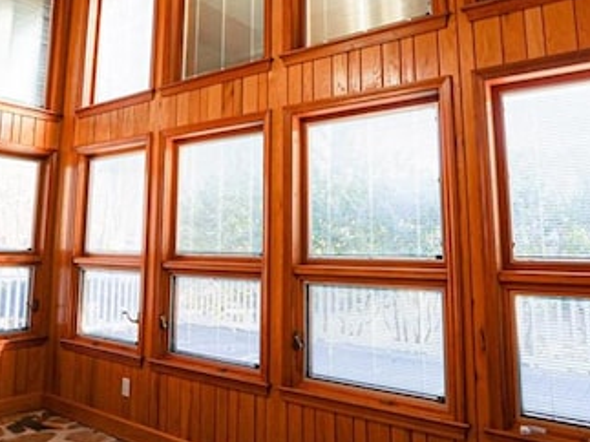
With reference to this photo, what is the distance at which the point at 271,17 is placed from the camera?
130 inches

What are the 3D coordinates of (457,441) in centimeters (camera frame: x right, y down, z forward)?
(69, 94, 259)

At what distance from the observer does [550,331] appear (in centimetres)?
247

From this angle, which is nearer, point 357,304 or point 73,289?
point 357,304

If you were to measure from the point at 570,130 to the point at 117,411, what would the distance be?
10.8 ft

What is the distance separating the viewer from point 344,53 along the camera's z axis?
299 centimetres

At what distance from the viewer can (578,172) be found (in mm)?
2448

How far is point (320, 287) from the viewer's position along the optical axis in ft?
10.1

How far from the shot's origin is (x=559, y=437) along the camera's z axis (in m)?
2.39

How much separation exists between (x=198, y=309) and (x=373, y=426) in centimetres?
134

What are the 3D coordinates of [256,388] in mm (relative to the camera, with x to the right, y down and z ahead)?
(-229, 919, 3207)

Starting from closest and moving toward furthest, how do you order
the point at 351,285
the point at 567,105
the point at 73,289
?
the point at 567,105 → the point at 351,285 → the point at 73,289

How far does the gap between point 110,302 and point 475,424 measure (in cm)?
267

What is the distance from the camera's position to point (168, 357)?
3687mm

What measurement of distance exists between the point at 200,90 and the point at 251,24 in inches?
21.9

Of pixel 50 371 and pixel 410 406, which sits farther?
pixel 50 371

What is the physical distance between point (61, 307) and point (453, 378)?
3116 mm

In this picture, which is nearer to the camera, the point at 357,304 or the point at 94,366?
the point at 357,304

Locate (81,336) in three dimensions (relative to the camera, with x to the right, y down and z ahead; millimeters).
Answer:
(-1671, 884, 4273)

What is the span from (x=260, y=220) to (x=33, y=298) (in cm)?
223

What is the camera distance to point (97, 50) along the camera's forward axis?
4.42 m

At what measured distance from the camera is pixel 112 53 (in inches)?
170

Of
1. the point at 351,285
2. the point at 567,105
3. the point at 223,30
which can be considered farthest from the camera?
the point at 223,30
